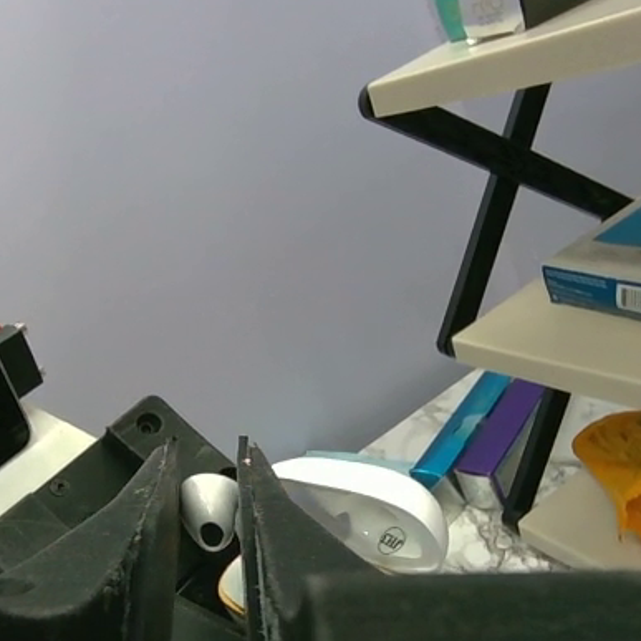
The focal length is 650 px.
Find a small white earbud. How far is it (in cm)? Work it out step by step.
Location: (207, 496)
Edges: (209, 474), (209, 550)
Apparent span = 550 - 474 = 76 px
Real span: about 2.2 cm
Depth = focal length * real span / apparent span = 650 * 2.2 / 76 = 18.8 cm
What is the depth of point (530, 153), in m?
0.510
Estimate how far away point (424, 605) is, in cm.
3.4
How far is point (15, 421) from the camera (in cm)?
21.1
